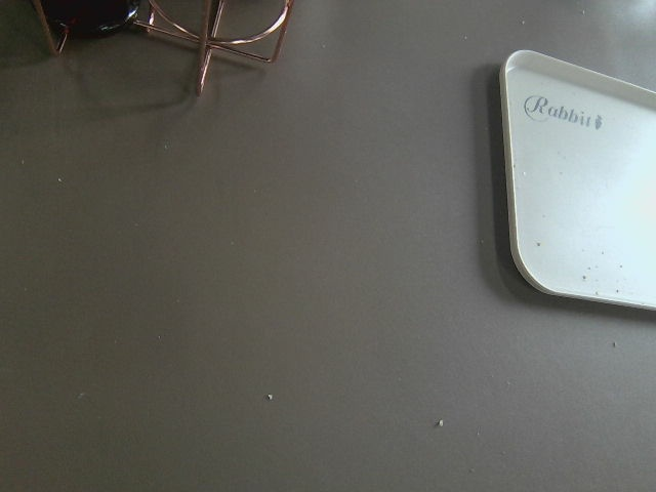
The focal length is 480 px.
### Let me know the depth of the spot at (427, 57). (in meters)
About 0.399 meters

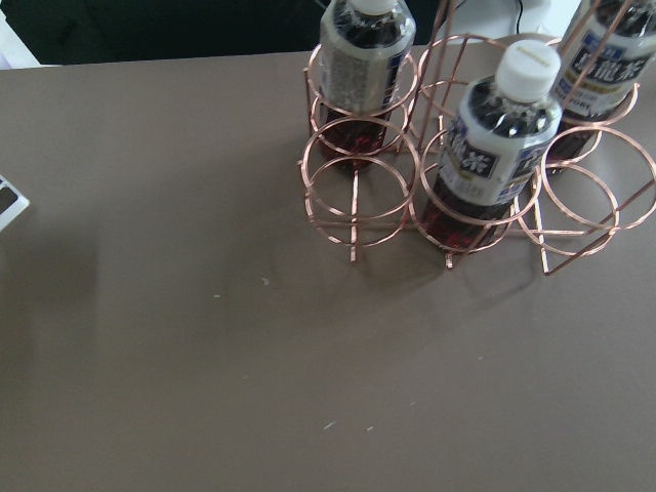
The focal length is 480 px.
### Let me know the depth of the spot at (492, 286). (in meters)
About 0.439 meters

